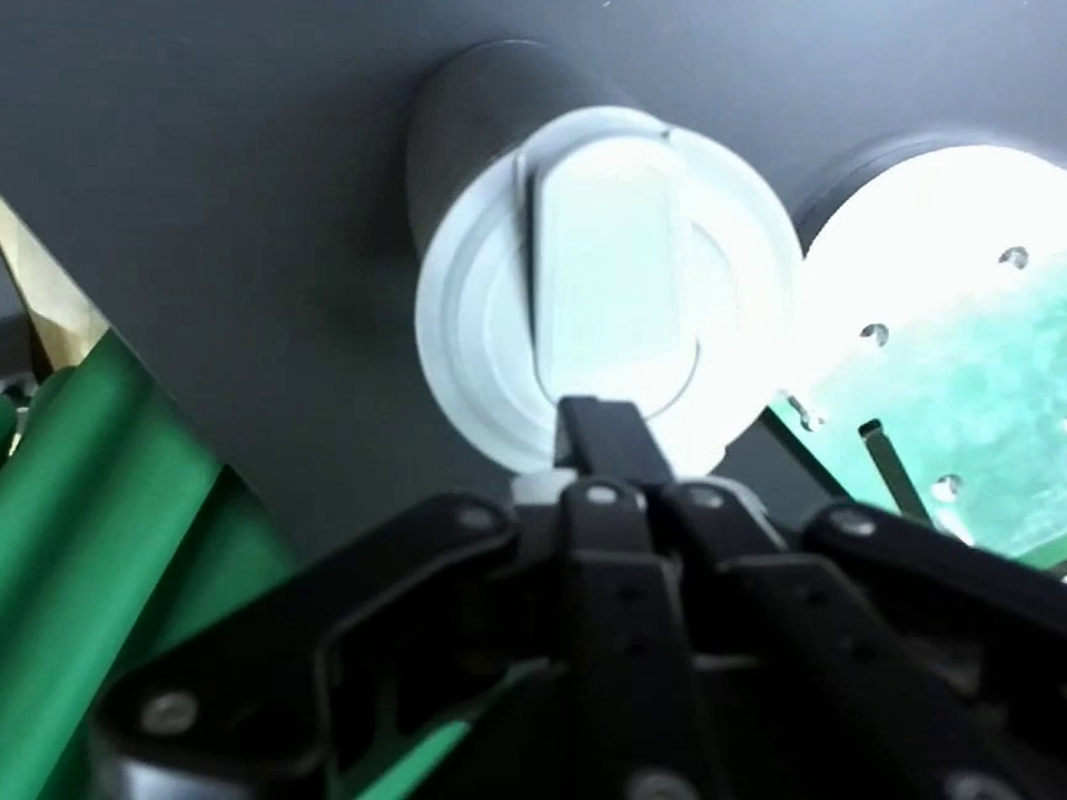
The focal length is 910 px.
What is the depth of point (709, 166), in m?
0.184
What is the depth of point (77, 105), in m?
0.411
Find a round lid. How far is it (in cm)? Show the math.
Position in the image: (607, 294)
Opposite edges: (418, 286), (794, 294)
Span in pixels = √((794 − 418)² + (294 − 286)²) = 376 px
True span ≈ 8.2 cm
Distance = focal length × true span / span in pixels = 910 × 8.2 / 376 = 19.8 cm
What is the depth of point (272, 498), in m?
0.497
